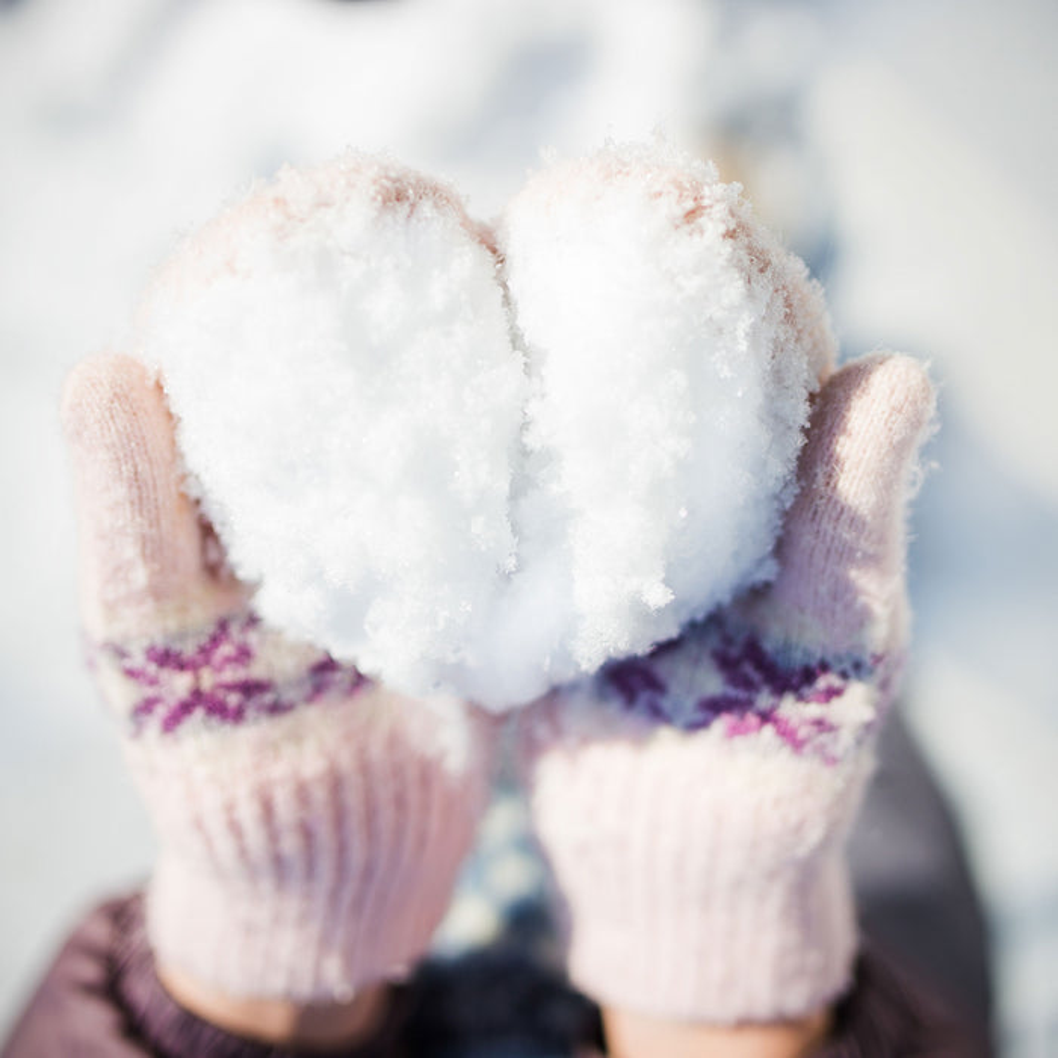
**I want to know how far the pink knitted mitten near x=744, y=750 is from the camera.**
The pink knitted mitten near x=744, y=750 sits about 29 cm away.

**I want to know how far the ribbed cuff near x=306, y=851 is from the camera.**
The ribbed cuff near x=306, y=851 sits about 30 cm away.

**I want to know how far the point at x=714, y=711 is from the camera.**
The point at x=714, y=711 sits about 29 cm away.

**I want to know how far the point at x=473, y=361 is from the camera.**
The point at x=473, y=361 sits about 23 cm away.

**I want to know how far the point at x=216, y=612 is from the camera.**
The point at x=216, y=612 sits about 29 cm away.

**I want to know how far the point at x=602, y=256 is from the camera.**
The point at x=602, y=256 sits about 23 cm away.

